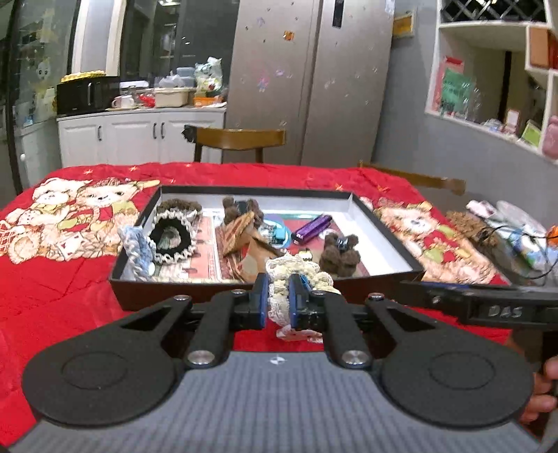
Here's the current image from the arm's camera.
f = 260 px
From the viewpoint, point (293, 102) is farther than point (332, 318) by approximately 4.2 feet.
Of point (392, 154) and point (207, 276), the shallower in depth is point (207, 276).
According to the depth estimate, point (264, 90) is 4.3 feet from the camera.
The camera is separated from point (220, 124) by 5.5 feet.
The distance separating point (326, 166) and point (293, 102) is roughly 1.5 feet.
